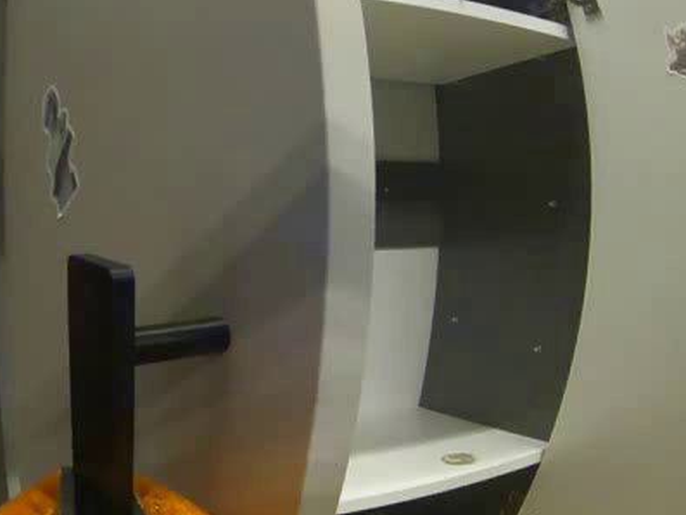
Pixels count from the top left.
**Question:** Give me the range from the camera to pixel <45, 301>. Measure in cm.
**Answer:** 21.7 centimetres

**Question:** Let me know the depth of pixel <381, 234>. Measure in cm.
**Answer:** 69.1 centimetres

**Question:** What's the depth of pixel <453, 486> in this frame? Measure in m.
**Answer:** 0.456 metres

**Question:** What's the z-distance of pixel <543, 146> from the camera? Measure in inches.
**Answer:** 21.0 inches

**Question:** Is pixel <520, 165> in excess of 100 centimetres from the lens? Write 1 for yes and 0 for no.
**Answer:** 0

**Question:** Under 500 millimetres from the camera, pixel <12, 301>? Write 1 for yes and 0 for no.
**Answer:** 1

